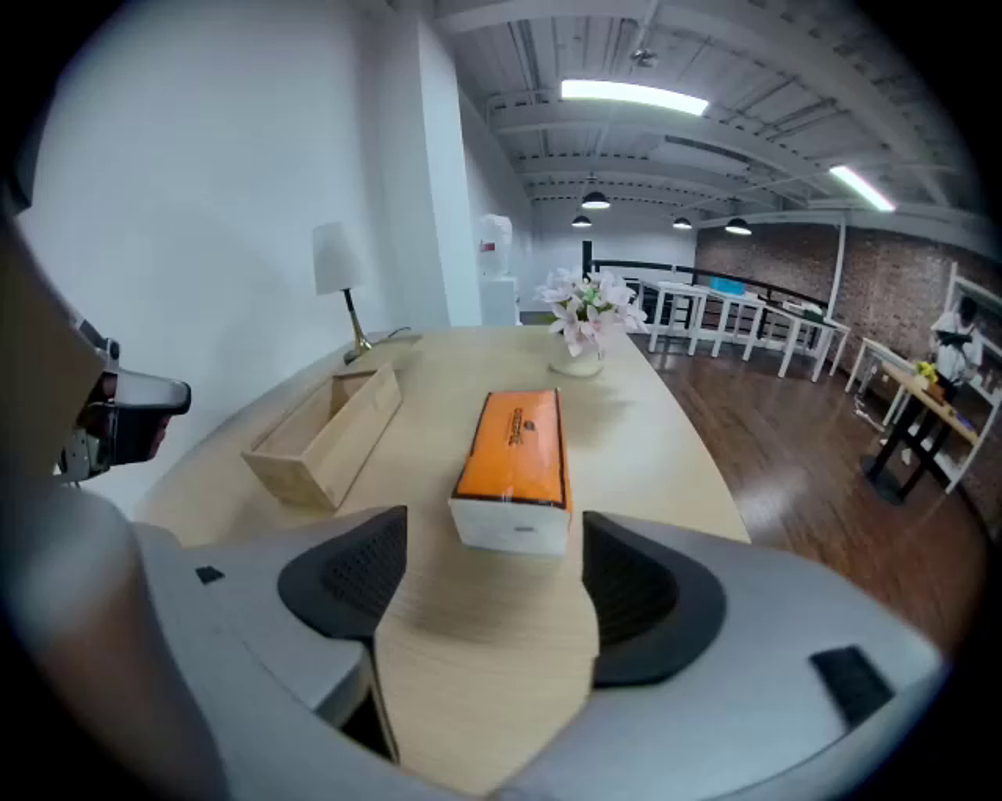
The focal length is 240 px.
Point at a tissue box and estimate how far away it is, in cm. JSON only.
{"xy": [514, 468], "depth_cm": 17.3}
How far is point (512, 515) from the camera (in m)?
0.155
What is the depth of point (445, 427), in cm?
34.5
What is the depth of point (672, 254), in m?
3.882
